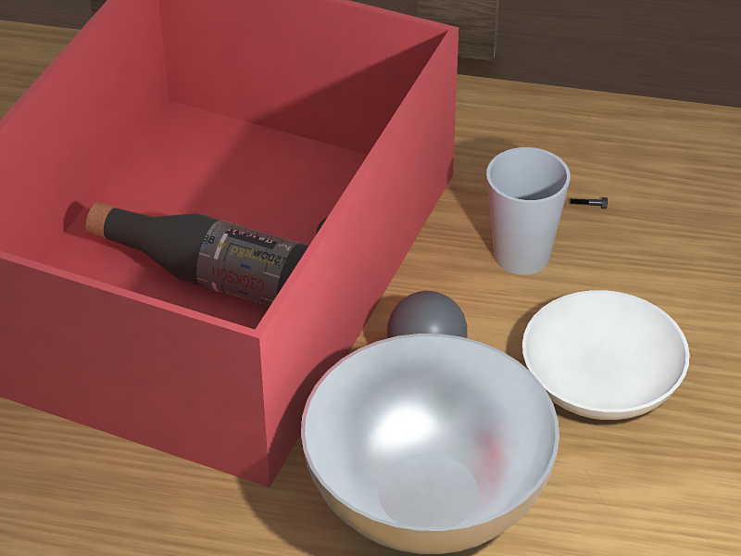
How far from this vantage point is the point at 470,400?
141.2 cm

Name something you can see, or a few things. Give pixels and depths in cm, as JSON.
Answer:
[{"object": "bowl", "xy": [606, 354], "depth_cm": 148.5}, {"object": "bolt", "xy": [591, 202], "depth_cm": 161.5}]

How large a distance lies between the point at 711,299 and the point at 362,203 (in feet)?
1.099

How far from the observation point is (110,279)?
1.552 metres

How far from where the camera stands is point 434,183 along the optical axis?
159.9 cm

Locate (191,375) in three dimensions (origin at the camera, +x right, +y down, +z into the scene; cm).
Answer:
(-13.5, 7.3, 133.4)

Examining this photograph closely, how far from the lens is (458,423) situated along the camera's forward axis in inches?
55.69

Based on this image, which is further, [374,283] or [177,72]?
[177,72]

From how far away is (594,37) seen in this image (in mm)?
3293

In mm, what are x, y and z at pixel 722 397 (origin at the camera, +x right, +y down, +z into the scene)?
(288, 98, 1456)

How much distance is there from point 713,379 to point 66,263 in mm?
569

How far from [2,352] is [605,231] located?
54.7cm

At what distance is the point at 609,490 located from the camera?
1387 millimetres

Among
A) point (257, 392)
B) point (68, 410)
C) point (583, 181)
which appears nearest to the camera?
point (257, 392)

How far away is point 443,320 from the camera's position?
1.434 m

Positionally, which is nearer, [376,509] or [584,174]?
[376,509]

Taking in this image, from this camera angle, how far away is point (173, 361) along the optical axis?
133.1 cm

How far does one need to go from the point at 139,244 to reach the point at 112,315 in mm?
222
